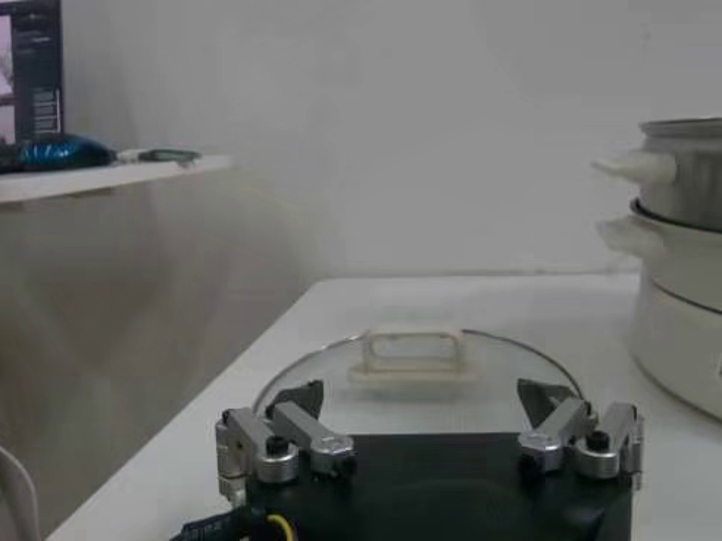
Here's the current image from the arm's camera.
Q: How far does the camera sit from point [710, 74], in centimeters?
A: 59.8 cm
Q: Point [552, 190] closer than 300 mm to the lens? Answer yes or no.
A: No
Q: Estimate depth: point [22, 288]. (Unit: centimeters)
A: 96.3 cm
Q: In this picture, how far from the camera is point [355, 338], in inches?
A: 21.6 in
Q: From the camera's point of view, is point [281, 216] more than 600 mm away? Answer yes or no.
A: Yes
